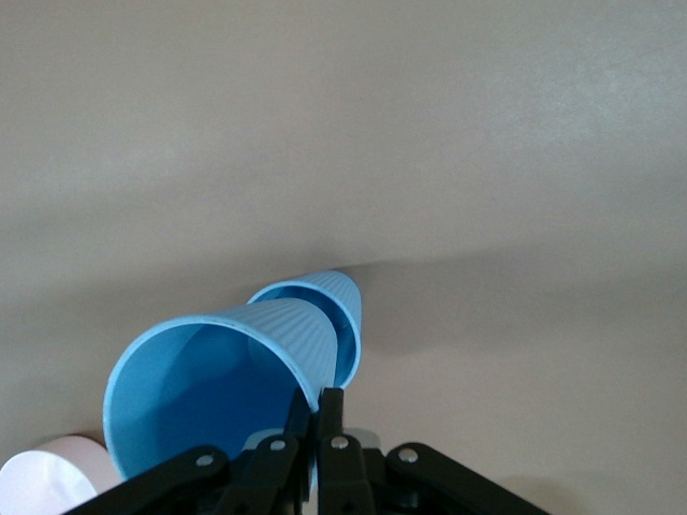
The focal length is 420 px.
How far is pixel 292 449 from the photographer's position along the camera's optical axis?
0.379ft

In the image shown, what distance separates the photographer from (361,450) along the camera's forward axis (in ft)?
0.377

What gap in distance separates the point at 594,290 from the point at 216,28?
37.4cm

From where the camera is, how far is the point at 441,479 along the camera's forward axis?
99mm

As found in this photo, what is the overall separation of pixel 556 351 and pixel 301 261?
0.747 feet

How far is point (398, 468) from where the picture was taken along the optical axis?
105 mm

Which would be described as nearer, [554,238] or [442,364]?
[554,238]

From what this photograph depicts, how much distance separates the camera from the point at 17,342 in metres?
0.447

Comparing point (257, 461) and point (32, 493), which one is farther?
point (32, 493)

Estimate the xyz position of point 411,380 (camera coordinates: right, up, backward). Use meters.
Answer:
(0.058, -0.108, -0.370)

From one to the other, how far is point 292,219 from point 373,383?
0.540 ft

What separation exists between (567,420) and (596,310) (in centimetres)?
9.9

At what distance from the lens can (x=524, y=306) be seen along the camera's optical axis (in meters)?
0.339

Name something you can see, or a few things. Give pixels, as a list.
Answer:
- standing cup [334,307]

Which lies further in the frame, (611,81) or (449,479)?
(611,81)

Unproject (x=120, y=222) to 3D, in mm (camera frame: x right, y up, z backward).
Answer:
(-216, 35, -395)

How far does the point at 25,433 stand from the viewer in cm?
47.1

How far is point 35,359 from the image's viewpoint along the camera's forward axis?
447 millimetres
